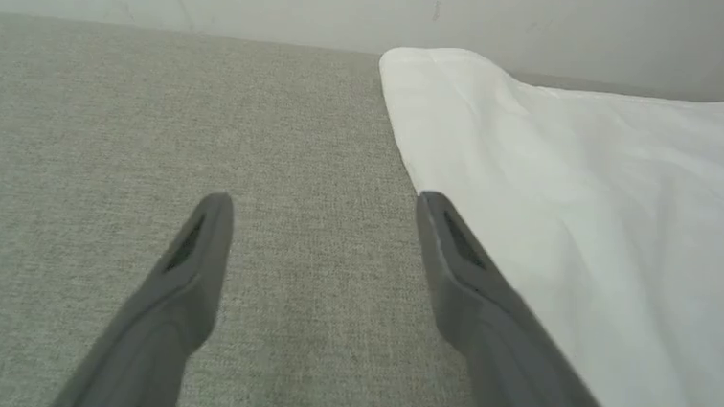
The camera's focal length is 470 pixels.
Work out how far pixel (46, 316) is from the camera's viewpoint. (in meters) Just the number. 0.148
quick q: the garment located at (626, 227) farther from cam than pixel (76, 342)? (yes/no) yes
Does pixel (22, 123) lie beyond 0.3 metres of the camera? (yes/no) no
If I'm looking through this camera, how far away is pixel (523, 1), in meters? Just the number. 0.475
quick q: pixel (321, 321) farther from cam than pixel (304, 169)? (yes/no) no
